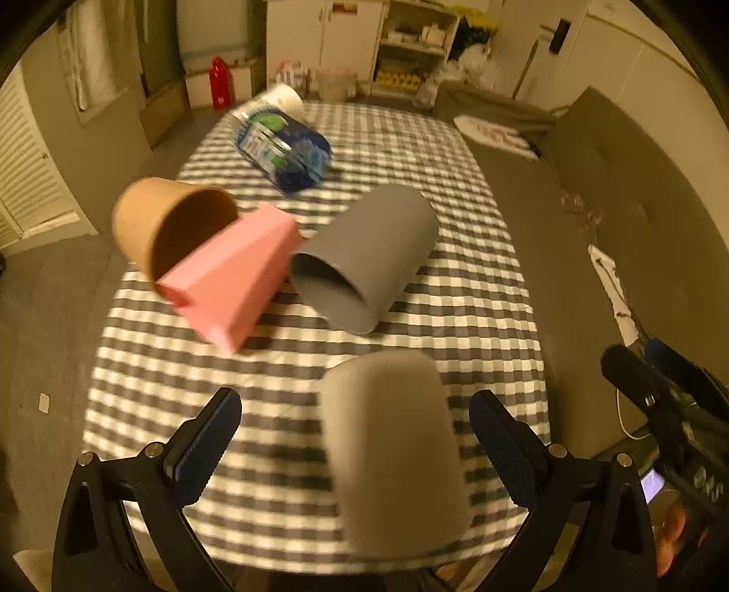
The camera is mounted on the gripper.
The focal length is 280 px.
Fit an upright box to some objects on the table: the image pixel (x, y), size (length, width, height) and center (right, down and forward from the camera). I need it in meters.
- pink cup: [222, 288], [0.095, 0.062, 0.064], [-0.084, -0.016, 0.178] m
- gray cup: [352, 272], [0.092, 0.071, 0.068], [0.004, -0.030, 0.199] m

